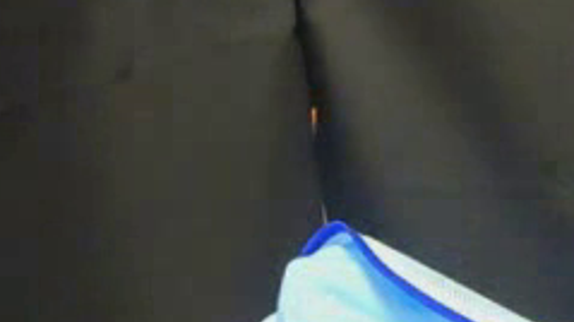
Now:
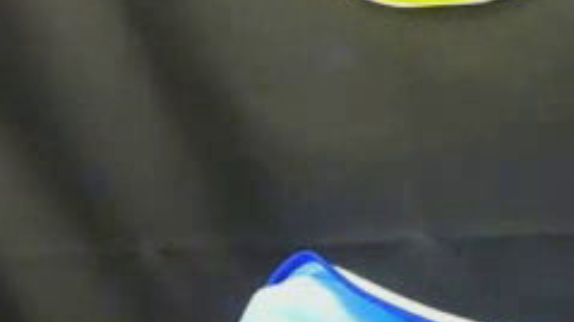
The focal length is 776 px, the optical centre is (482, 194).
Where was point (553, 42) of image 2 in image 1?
out of view
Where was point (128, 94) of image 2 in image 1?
[571, 15]
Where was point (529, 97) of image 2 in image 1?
out of view
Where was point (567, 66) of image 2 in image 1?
out of view
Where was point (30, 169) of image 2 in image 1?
[432, 92]
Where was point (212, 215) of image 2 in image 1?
out of view
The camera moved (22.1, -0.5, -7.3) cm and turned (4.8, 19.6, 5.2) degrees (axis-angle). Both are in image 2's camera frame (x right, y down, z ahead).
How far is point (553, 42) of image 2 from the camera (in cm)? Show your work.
Match in image 1: out of view, so can't triangulate
Depth by eye: about 76.8 cm
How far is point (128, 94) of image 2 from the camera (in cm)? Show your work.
Match in image 1: (571, 15)
Lens distortion: too large to triangulate
Depth by eye: about 81.6 cm
